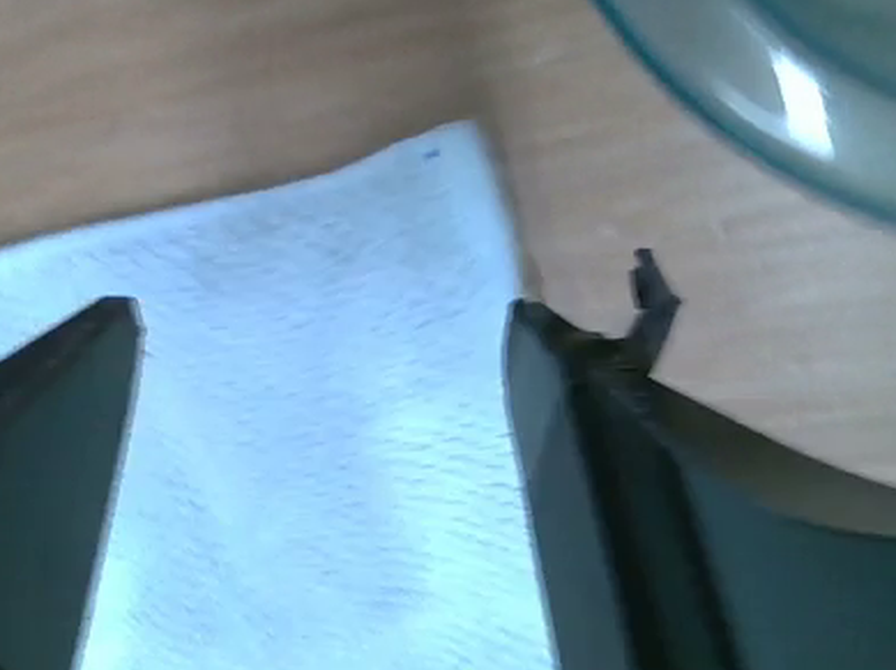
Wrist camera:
Tell me how far the end effector's fingertips are from the towel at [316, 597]. Tell me briefly.

roughly 131 millimeters

